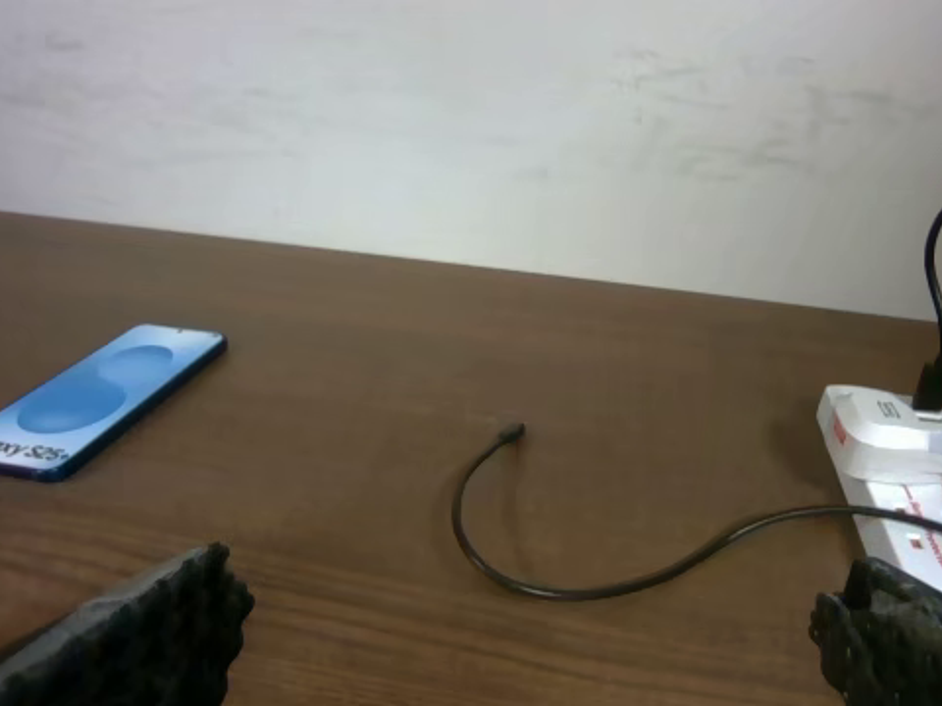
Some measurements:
Do we move right or left to line up with the phone @ (34, 442)? Left
Distance of the phone @ (34, 442) from the lens, in cm? Roughly is fine. 35 cm
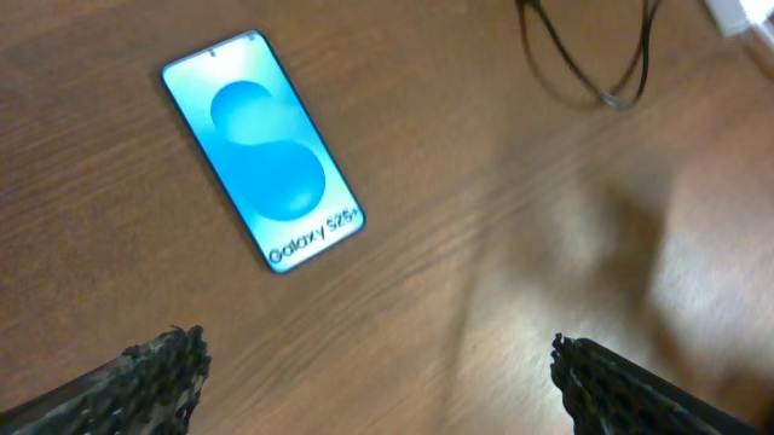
Do we move right or left to line up with the phone @ (226, 82)? Left
Distance of the phone @ (226, 82) from the lens, in cm? Roughly is fine. 27 cm
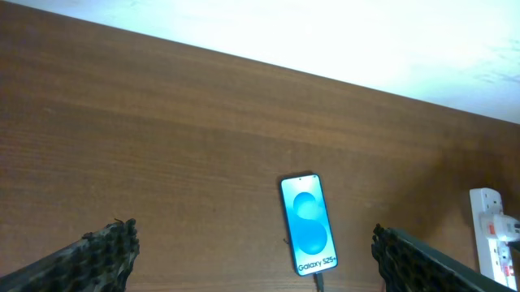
Do we move right or left to line up with the phone @ (314, 258)? Right
Distance of the phone @ (314, 258) from the lens, in cm? Roughly is fine. 43 cm
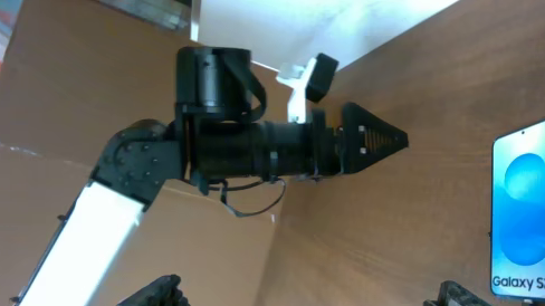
Do we move right or left to line up with the phone @ (531, 233)? Right
Distance of the phone @ (531, 233) from the lens, in cm? Roughly is fine. 31 cm
